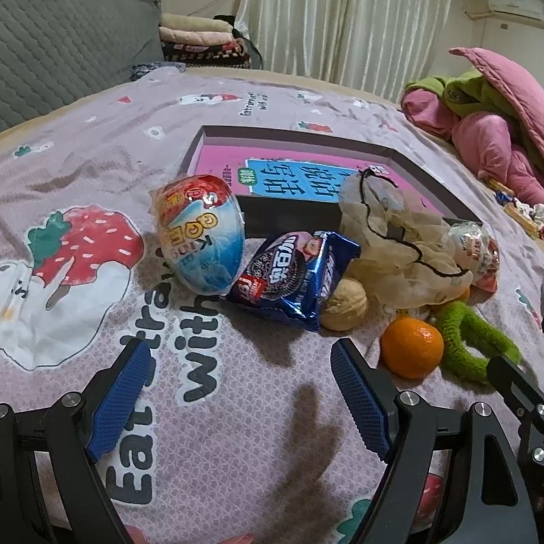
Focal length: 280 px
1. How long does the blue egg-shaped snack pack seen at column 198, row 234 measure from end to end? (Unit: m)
about 0.071 metres
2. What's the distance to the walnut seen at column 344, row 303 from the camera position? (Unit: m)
about 0.154 metres
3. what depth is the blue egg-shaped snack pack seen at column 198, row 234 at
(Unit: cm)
about 14.2 centimetres
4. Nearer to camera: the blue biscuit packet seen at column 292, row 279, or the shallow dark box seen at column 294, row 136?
the blue biscuit packet
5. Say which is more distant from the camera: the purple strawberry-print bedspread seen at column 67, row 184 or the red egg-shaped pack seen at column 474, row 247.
the purple strawberry-print bedspread
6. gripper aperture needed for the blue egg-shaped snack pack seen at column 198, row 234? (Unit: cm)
about 4.8 centimetres
